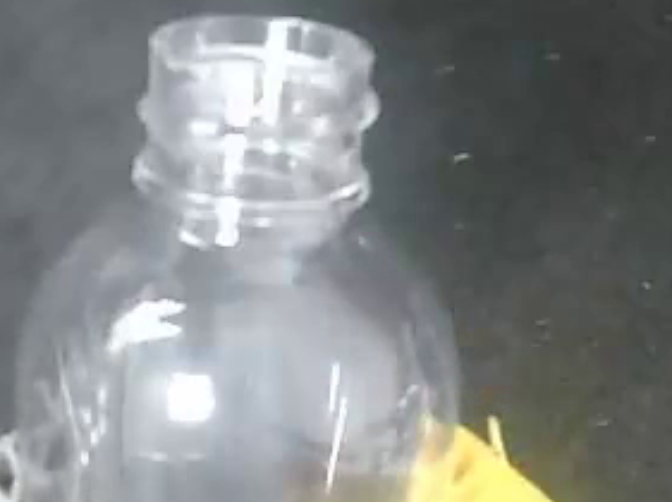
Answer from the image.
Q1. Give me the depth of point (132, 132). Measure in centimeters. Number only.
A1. 15.8

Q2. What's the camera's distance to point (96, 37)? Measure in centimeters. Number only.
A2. 15.2

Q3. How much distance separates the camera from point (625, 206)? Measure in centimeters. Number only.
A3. 16.8

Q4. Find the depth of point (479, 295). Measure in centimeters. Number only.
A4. 17.1

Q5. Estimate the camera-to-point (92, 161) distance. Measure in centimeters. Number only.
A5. 15.9

